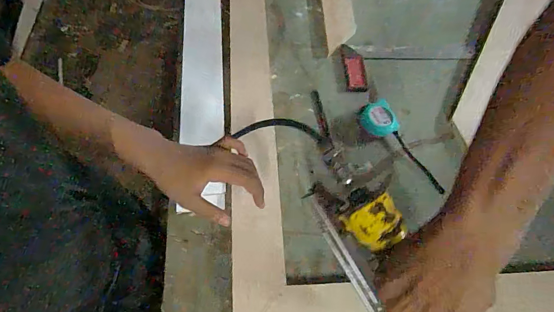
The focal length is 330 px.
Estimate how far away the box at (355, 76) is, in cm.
69.4
